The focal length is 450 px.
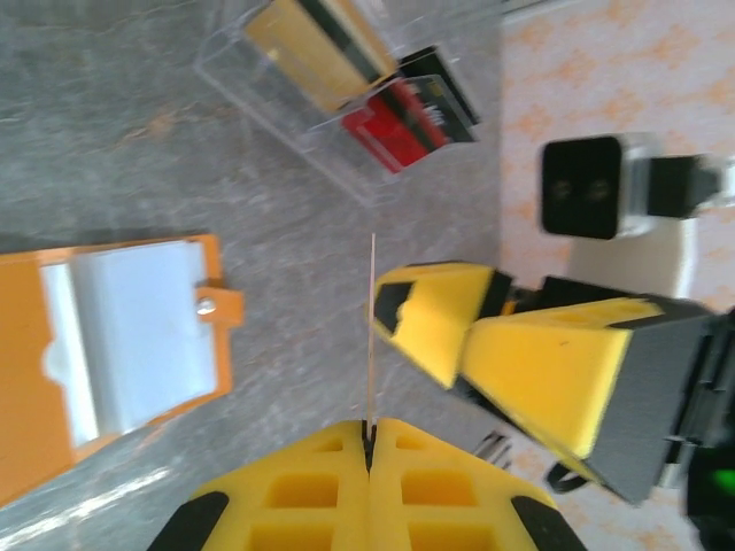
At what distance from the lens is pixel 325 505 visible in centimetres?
7.1

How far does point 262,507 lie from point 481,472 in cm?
3.3

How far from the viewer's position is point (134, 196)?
0.247 meters

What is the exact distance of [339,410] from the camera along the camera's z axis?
39.8 centimetres

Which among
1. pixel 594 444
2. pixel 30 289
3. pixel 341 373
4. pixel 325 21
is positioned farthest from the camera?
pixel 341 373

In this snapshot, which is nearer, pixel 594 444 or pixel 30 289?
pixel 594 444

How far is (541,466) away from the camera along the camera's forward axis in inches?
28.69

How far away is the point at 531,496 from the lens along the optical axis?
0.062 m

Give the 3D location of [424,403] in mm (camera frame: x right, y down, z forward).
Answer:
(72, 147, 523)

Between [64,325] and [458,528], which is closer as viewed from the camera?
[458,528]

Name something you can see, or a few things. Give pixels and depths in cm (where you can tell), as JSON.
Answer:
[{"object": "clear case", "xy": [288, 115]}, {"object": "pale blue-grey card", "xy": [144, 327], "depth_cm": 24.0}]

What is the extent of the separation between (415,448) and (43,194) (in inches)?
8.63

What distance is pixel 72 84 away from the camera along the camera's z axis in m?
0.220

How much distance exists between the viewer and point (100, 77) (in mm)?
230

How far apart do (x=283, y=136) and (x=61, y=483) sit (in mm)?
251

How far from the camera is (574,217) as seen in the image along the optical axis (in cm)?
19.1

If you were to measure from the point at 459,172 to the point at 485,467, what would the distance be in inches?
21.43

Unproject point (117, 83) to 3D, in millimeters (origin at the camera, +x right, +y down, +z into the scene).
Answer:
(-129, -102, 237)
